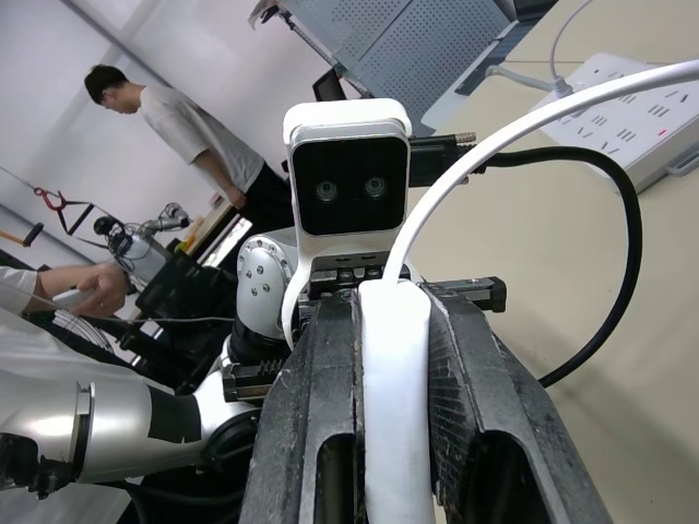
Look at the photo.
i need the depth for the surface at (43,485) 9.5 inches
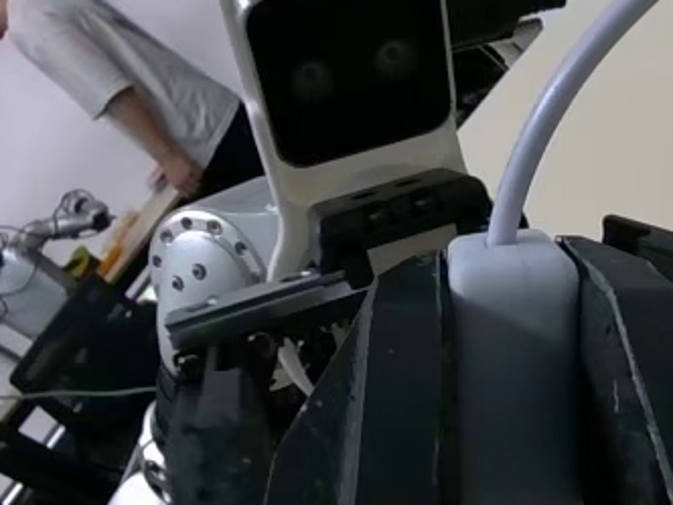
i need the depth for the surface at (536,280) 3.2 inches
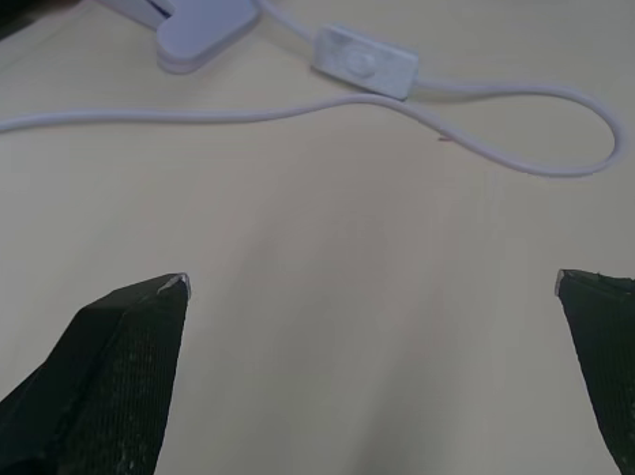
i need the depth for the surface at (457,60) 12.3 inches
